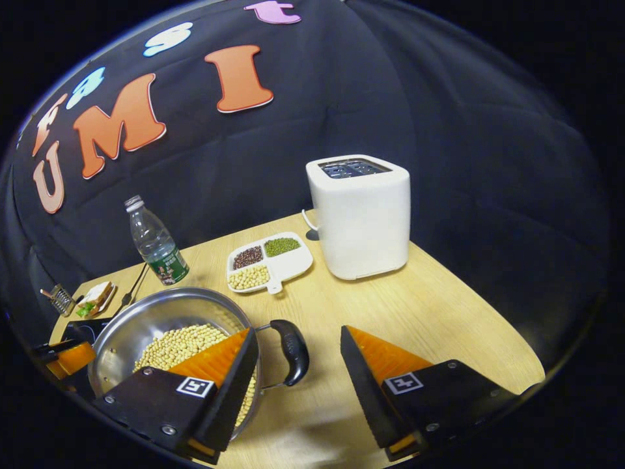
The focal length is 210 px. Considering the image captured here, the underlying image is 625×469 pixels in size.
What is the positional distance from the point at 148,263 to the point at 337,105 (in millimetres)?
661

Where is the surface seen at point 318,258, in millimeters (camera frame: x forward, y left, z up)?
(360, -10, -48)

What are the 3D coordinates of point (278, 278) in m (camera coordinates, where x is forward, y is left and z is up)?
(0.307, 0.051, -0.076)

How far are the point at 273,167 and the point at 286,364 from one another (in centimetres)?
54.6

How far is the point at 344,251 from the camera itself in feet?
0.862

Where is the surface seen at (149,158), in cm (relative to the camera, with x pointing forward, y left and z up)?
(41.5, 45.1, 25.0)

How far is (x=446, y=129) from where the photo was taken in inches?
19.03

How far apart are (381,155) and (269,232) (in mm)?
464

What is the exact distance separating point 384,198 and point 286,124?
17.81 inches

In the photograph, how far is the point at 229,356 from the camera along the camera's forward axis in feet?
0.308

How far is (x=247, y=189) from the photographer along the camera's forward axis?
1.869ft

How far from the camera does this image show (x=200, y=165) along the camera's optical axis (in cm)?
49.2

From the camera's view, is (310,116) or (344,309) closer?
(344,309)

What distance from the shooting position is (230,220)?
591 mm

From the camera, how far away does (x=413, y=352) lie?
167 millimetres

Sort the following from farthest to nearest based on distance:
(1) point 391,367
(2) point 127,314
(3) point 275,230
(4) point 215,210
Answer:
(4) point 215,210 > (3) point 275,230 > (2) point 127,314 > (1) point 391,367

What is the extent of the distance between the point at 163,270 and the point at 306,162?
0.501 metres

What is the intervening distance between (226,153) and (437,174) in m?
0.669

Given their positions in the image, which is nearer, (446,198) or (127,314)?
(127,314)

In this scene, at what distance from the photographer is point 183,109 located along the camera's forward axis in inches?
15.38

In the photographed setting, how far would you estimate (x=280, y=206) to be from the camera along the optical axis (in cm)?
62.6

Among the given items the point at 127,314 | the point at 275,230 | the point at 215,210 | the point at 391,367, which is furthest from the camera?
the point at 215,210

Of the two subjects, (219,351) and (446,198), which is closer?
(219,351)
